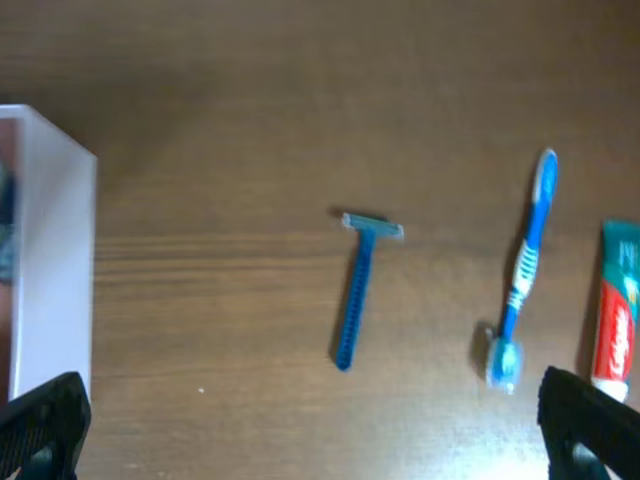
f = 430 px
The axial distance from the jaws to the toothpaste tube at x=628, y=238 is twenty-four centimetres.
The axial distance from the jaws to the blue toothbrush at x=504, y=366 is seventeen centimetres.
The arm's lateral step to align the jaws with the blue toothbrush at x=504, y=366 is fifteen centimetres to the right.
The lateral move that lines the hand up with the toothpaste tube at x=628, y=238 is twenty-six centimetres to the right.
